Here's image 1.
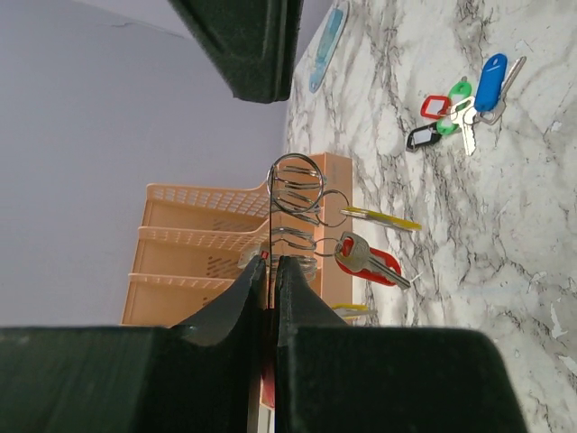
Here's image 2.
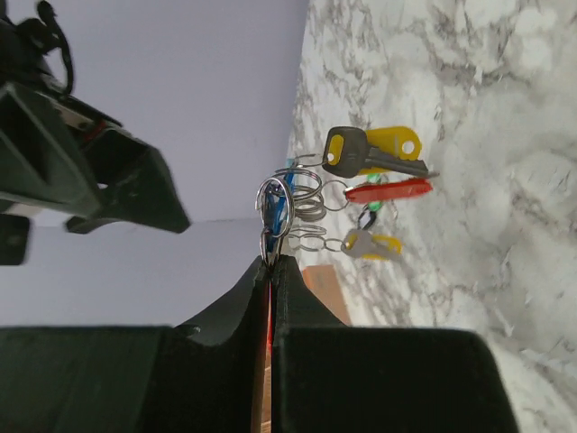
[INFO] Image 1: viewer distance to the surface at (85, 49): 73.4 centimetres.
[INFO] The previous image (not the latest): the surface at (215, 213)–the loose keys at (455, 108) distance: 51.9 centimetres.
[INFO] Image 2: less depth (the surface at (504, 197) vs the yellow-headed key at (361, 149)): The yellow-headed key at (361, 149).
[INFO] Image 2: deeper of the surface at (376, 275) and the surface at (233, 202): The surface at (233, 202).
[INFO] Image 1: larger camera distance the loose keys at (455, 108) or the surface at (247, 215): The surface at (247, 215).
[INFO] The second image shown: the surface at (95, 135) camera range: 24.2 centimetres.
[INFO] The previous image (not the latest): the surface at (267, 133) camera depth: 84.7 centimetres.
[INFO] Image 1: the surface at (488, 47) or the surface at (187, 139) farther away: The surface at (187, 139).
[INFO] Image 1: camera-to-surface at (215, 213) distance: 72.8 centimetres.
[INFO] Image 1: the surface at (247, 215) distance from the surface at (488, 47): 53.6 centimetres.
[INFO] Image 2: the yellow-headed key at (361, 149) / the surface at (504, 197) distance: 11.1 centimetres.
